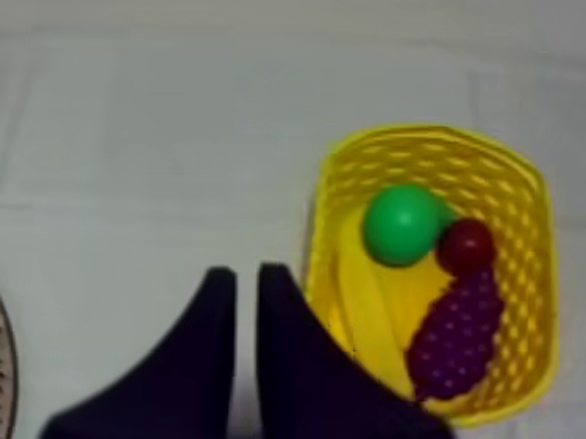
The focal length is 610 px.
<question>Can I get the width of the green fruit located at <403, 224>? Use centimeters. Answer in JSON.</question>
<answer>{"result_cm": 6.2}</answer>
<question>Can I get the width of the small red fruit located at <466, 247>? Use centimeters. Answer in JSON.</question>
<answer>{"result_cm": 4.6}</answer>
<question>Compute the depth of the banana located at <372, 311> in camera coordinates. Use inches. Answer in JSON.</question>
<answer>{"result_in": 17.5}</answer>
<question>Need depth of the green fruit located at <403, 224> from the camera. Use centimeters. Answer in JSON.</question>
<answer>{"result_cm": 44.6}</answer>
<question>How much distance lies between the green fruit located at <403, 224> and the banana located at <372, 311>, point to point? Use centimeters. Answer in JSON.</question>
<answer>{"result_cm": 7.1}</answer>
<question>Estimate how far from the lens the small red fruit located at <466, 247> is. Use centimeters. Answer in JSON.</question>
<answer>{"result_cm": 45.0}</answer>
